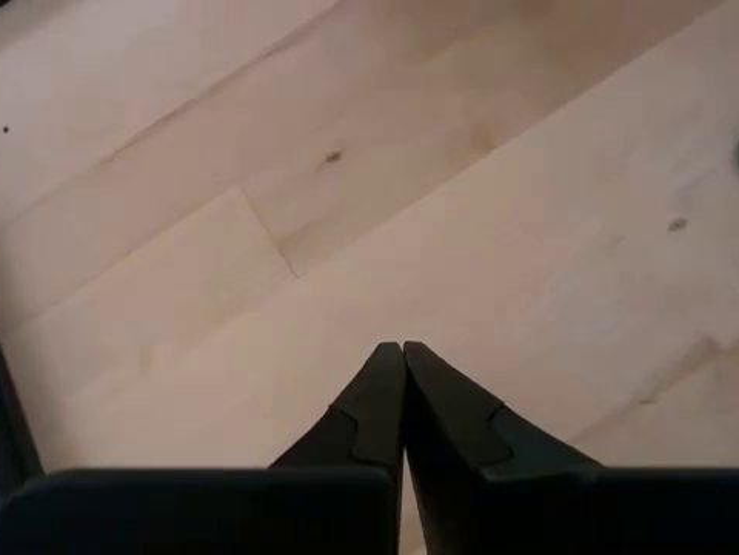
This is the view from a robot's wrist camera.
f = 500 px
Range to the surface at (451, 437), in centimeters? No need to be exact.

~7 cm

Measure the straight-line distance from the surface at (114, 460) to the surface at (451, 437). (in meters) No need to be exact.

~0.15 m

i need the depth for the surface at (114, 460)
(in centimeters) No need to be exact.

~17 cm

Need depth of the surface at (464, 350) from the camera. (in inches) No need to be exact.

~6 in

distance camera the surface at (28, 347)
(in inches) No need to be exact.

~7 in

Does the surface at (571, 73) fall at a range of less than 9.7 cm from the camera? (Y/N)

N

